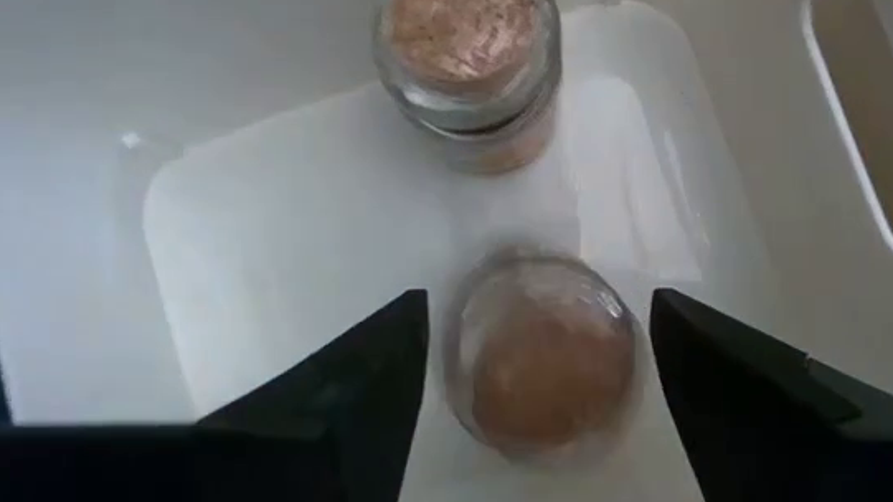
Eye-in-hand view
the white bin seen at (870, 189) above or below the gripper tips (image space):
above
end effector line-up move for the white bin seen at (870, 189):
right: 0.07 meters and up: 0.02 meters
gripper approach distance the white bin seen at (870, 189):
0.01 meters
